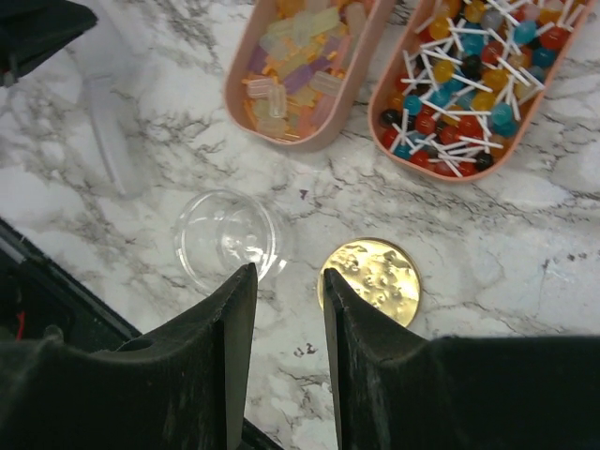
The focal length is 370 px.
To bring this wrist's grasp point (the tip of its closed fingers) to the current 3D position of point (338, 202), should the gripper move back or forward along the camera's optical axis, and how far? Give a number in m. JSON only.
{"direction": "forward", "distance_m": 0.167}

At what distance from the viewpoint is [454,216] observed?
28.5 centimetres

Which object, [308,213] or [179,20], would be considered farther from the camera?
[179,20]

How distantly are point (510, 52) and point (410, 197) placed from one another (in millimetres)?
121

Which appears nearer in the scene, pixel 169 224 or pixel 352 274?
pixel 352 274

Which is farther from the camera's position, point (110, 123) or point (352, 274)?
point (110, 123)

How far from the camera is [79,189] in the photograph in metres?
0.416

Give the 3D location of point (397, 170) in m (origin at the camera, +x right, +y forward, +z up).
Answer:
(0.077, 0.301, 0.047)

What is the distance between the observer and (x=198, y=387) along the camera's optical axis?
75mm

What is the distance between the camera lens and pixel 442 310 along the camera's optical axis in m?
0.287

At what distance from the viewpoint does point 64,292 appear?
0.420 meters

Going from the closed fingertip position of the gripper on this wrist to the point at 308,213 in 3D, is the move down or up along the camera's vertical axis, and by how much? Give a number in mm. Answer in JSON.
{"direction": "up", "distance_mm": 32}

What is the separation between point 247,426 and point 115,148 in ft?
1.037

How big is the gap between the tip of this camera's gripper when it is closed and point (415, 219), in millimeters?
177

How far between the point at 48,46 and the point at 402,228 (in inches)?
12.76

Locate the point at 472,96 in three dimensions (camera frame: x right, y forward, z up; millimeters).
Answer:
(122, 262, 95)

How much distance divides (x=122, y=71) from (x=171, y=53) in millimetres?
65

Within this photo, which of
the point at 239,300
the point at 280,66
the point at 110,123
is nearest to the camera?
the point at 239,300

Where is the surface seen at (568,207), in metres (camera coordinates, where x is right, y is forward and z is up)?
(0.190, 0.260, 0.014)

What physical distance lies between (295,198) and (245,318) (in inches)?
8.07

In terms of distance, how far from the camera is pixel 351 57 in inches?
11.21

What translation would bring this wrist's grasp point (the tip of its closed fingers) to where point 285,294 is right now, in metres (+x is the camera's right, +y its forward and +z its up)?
(-0.010, 0.181, -0.041)

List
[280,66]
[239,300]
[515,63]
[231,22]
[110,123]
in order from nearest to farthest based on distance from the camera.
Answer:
[239,300]
[515,63]
[280,66]
[231,22]
[110,123]

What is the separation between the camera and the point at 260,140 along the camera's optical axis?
342 millimetres

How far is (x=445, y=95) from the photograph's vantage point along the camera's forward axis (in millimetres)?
267

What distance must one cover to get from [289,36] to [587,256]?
283 mm

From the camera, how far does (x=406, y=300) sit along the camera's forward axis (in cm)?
28.4
